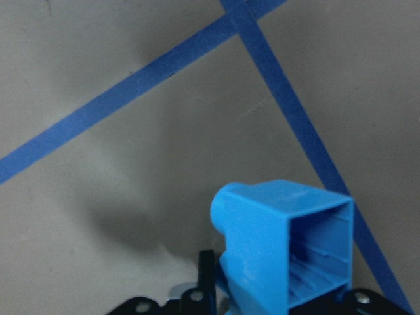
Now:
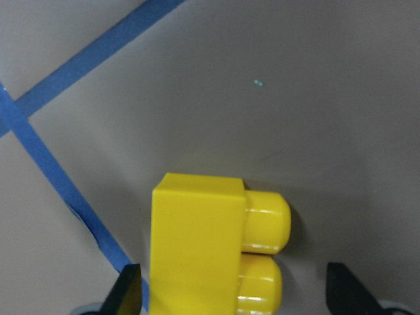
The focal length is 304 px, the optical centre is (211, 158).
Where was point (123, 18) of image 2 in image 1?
out of view
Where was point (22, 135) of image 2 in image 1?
out of view
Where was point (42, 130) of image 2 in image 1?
out of view
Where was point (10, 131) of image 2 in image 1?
out of view
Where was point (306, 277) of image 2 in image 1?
out of view
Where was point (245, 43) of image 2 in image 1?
out of view
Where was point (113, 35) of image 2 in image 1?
out of view
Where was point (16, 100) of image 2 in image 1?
out of view
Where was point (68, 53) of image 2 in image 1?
out of view
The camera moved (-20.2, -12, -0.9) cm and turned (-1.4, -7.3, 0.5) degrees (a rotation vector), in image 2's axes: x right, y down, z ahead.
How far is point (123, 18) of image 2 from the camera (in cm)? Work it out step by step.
Match in image 1: out of view, so can't triangulate
Depth by eye ~ 14.1 cm
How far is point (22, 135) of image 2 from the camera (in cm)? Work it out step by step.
Match in image 1: out of view, so can't triangulate
Depth by eye ~ 15.5 cm
